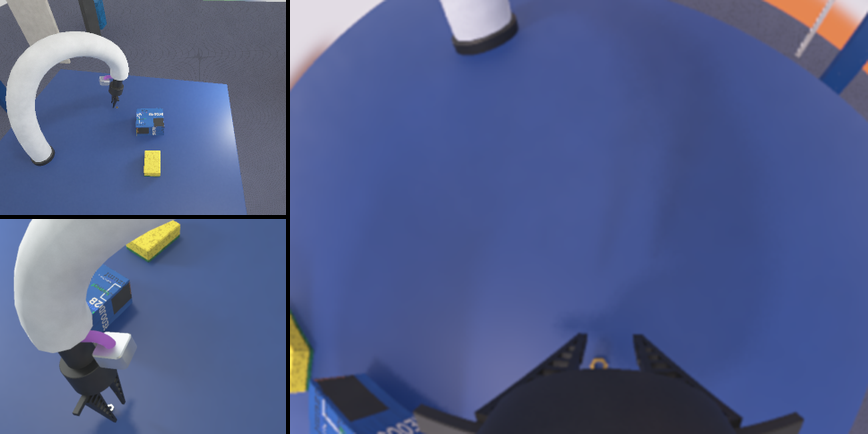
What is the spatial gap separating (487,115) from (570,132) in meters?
0.085

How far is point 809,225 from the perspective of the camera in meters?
0.169

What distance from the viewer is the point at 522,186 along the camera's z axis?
0.197 metres

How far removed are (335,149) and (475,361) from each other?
1.096 ft

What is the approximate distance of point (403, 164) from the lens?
0.712ft

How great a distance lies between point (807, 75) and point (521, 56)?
40.6 centimetres

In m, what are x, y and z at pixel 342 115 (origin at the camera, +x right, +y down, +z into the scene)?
(-0.366, -0.154, 0.269)

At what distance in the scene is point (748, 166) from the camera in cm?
19.3

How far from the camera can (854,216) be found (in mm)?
168

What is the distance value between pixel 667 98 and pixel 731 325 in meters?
0.203

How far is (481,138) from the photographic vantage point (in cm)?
21.8

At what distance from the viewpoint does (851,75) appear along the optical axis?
2.094 feet

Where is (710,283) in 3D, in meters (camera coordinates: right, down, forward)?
(0.090, 0.046, 0.162)

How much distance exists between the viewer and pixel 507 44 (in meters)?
0.273

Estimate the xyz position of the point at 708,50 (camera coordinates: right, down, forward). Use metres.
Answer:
(0.153, -0.211, 0.255)

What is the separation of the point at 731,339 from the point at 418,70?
17.63 inches

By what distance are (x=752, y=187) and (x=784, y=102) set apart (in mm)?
154

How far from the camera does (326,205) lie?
21.3 centimetres
